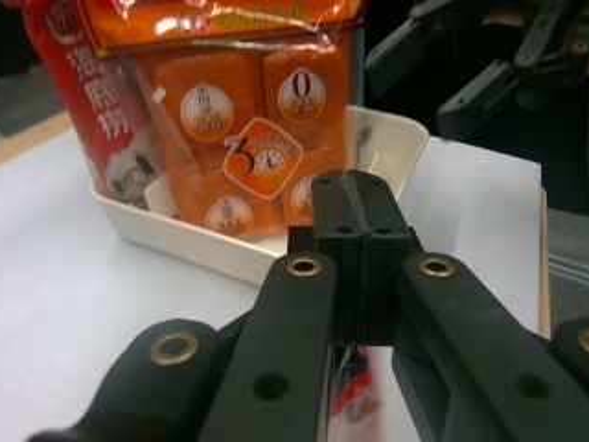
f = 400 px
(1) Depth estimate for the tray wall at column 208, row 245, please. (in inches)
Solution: Around 10.9 in.
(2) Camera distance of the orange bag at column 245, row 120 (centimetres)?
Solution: It's roughly 27.8 cm from the lens.
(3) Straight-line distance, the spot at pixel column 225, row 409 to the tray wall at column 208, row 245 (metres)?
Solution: About 0.233 m, straight-line.
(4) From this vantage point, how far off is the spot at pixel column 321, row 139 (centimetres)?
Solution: Maybe 30.4 cm.
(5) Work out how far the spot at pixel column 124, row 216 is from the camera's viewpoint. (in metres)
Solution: It's 0.297 m away.
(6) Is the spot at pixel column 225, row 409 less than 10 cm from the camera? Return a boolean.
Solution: True
